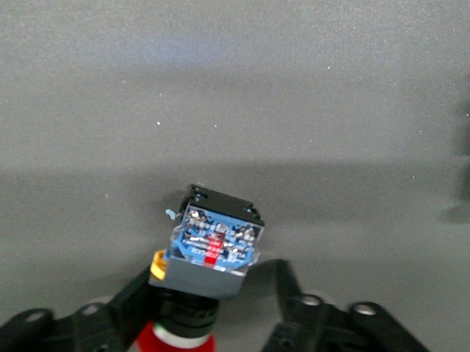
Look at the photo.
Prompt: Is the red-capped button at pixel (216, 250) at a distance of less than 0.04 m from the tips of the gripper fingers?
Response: nope

